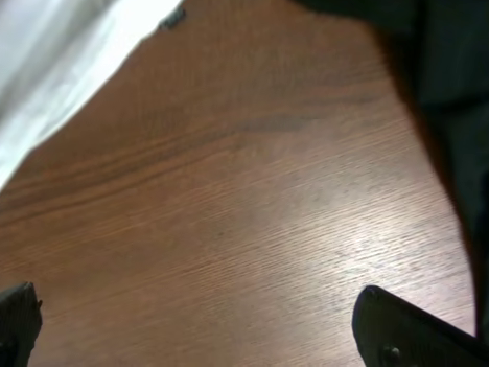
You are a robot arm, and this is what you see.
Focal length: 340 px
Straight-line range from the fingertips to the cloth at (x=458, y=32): 231 millimetres.
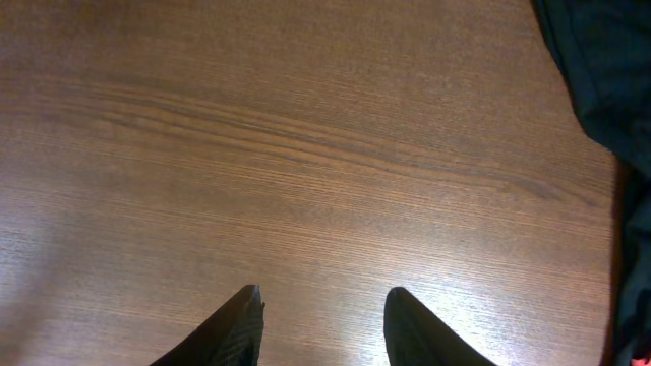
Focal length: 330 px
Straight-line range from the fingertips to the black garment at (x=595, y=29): 371 millimetres.
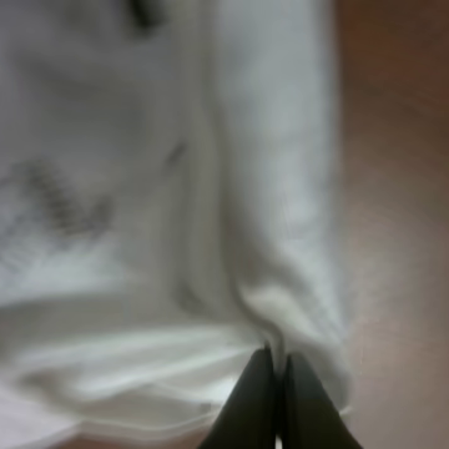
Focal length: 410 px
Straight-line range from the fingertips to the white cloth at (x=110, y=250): 71 millimetres.
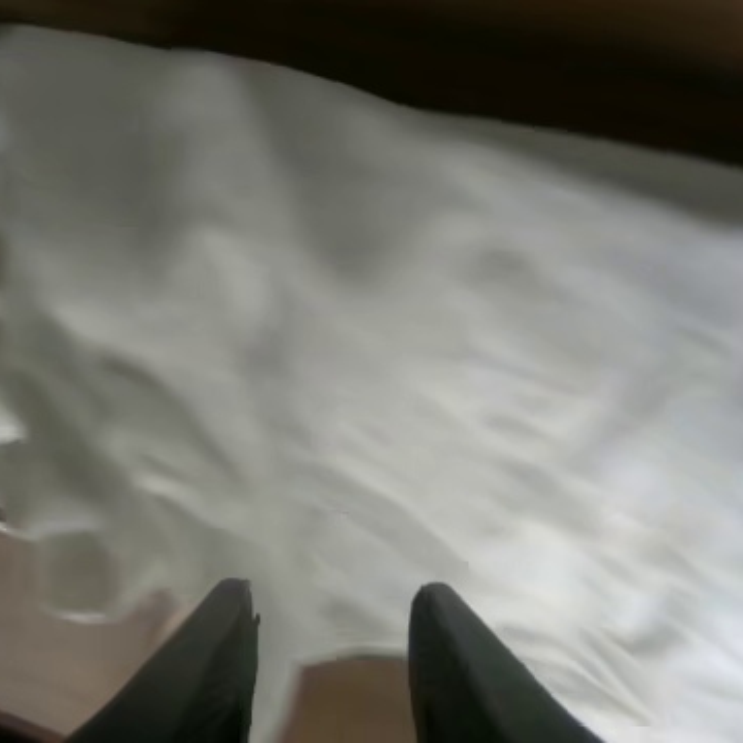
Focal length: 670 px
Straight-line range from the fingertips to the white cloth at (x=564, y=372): 95 millimetres.
